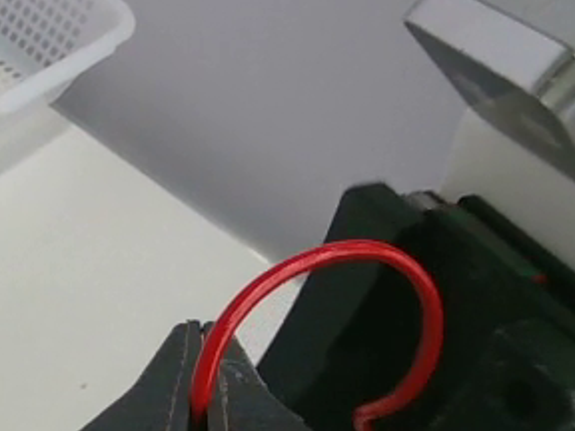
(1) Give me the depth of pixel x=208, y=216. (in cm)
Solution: 75.4 cm
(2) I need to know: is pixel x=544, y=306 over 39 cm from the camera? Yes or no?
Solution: no
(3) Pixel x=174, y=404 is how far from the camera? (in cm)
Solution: 9.9 cm
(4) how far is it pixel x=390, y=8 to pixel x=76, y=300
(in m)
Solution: 0.332 m
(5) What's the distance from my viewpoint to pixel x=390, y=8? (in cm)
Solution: 63.0 cm
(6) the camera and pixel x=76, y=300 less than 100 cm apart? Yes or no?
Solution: yes
